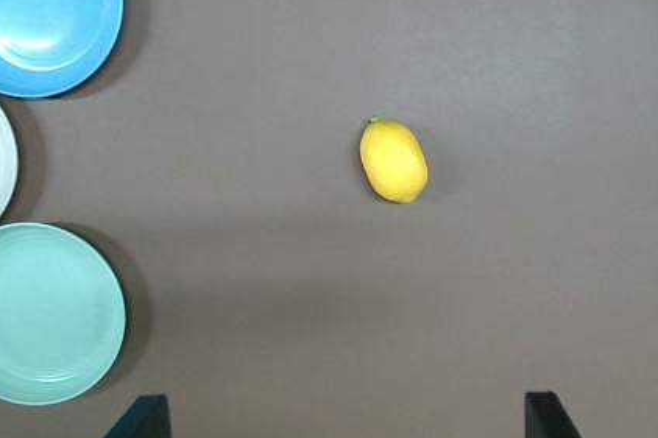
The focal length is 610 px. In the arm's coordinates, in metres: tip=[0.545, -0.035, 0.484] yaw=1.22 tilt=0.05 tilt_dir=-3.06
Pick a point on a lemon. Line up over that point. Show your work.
Lemon: pixel (393, 162)
Where the gripper would land: (383, 203)
Error right in the picture ≈ 0.012 m
Error up in the picture ≈ 0.046 m
Picture right, in the arm's axes = (cos(yaw), sin(yaw)) = (cos(1.22), sin(1.22)) = (0.344, 0.939)
Picture up, in the arm's axes = (-sin(yaw), cos(yaw)) = (-0.939, 0.344)
Move = error right · picture right + error up · picture up = 0.012 · (0.344, 0.939) + 0.046 · (-0.939, 0.344) = (-0.039, 0.027) m
Target = tip + move = (0.545, -0.035) + (-0.039, 0.027) = (0.506, -0.008) m
Distance to move = √((-0.039)² + 0.027²) = 0.047 m
Lined up before moving (within 0.02 m)? 0.047 ≥ 0.02, so no
